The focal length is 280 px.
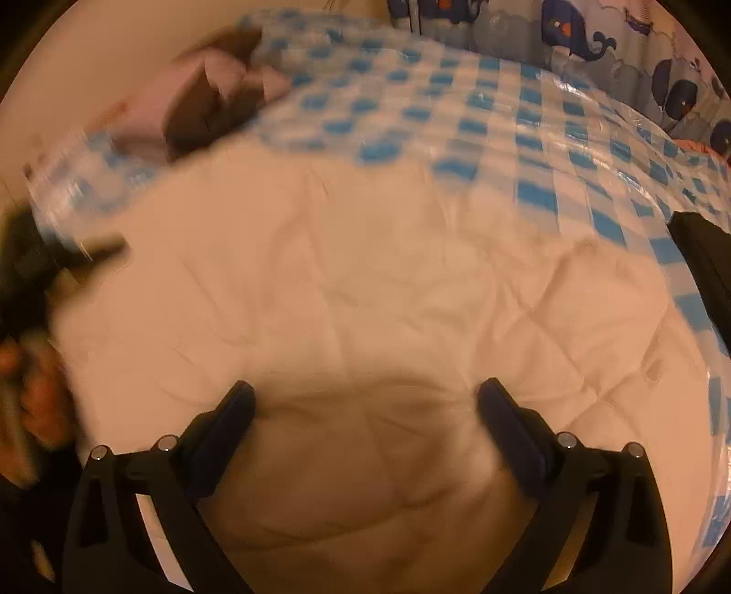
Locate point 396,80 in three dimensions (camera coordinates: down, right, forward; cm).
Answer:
(-56.3, 7.5, 53.0)

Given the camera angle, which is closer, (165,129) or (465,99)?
(165,129)

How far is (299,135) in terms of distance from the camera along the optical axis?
41.0cm

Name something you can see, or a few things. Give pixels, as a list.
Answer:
- garment [365,273]

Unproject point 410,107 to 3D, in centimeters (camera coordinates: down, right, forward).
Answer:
(-41.5, 9.1, 47.4)

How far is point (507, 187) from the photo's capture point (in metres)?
0.322

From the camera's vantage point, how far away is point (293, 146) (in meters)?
0.387

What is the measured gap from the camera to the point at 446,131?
1.431 ft

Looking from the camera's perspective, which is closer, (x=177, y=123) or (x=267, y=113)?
(x=177, y=123)

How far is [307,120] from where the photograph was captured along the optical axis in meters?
0.452

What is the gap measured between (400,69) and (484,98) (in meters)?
0.253

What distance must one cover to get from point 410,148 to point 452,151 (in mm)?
69

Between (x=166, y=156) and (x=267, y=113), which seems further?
(x=267, y=113)

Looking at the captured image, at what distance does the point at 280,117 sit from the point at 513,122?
0.494 metres

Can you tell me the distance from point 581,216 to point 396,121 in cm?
36.5

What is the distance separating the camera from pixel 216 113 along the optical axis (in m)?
0.360

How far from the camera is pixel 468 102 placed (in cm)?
46.9

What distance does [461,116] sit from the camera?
18.01 inches
